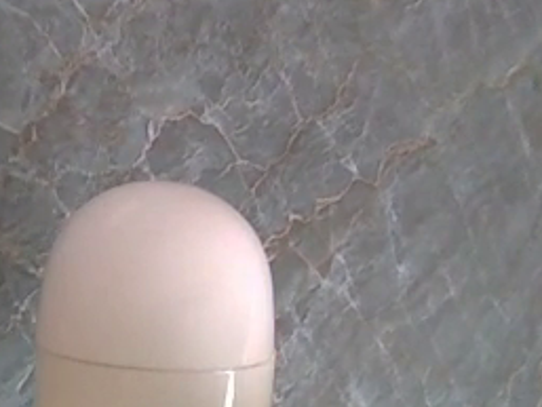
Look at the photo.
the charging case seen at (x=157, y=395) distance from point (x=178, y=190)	2 cm
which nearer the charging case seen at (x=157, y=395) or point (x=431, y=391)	the charging case seen at (x=157, y=395)
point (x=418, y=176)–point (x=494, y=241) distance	4 cm
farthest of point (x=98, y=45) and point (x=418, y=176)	point (x=418, y=176)
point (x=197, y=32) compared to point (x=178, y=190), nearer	point (x=178, y=190)
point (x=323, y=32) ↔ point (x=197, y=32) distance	4 cm
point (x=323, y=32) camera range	20 cm
